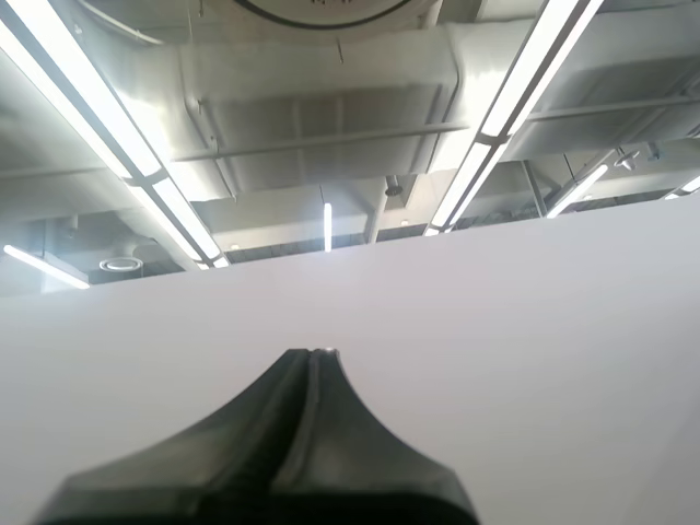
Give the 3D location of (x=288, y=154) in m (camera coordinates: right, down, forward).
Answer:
(-0.380, -0.580, 2.417)

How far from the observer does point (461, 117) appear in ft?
7.621

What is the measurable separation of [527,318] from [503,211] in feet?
14.296

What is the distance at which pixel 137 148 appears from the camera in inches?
77.92

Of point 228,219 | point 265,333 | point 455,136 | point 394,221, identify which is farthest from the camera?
point 394,221

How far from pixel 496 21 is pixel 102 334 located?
2.314 metres

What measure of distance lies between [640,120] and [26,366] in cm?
317.2

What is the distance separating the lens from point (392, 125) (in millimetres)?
2298

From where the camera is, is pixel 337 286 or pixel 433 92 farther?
pixel 433 92

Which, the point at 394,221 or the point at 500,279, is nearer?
the point at 500,279

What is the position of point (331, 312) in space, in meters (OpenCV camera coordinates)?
(-0.032, 0.076, 0.591)

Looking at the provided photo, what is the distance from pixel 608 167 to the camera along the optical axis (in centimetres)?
322.6

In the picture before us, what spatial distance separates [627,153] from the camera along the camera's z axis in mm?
3051

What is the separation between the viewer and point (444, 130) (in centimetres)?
236.4

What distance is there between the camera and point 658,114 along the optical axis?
2.570 m

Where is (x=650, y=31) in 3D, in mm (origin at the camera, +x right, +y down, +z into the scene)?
(1503, -1153, 2156)

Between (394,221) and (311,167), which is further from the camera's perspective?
(394,221)

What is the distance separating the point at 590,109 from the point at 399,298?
238.8cm

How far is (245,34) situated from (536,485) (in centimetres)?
211.2

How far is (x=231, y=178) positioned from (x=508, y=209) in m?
3.174

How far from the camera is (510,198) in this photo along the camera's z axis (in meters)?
4.446

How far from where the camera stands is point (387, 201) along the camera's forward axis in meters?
4.239

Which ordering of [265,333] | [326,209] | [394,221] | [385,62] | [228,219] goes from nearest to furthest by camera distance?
[265,333] → [385,62] → [326,209] → [228,219] → [394,221]
